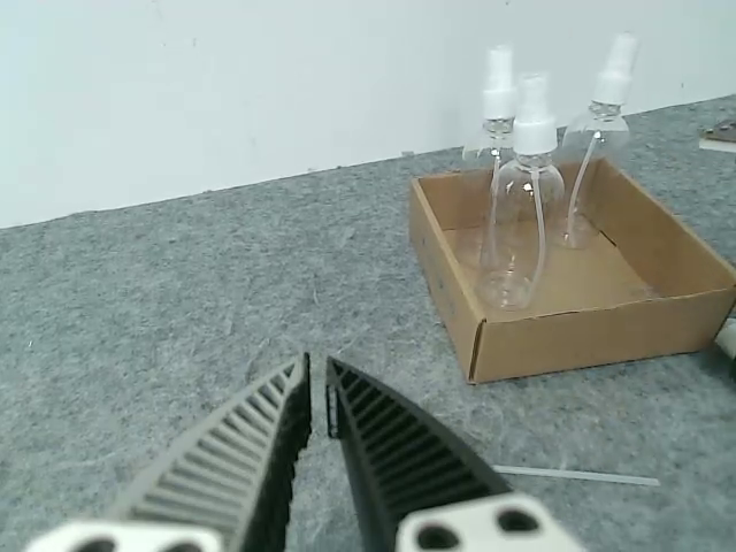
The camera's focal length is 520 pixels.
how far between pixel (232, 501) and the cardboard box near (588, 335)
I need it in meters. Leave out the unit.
0.254
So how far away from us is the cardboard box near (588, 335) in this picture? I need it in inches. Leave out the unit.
11.4
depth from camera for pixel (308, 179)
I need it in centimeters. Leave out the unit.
50.4
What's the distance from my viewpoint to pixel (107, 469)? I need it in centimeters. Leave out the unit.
27.4
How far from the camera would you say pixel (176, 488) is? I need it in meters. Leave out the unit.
0.083
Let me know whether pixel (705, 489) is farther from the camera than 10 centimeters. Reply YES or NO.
YES
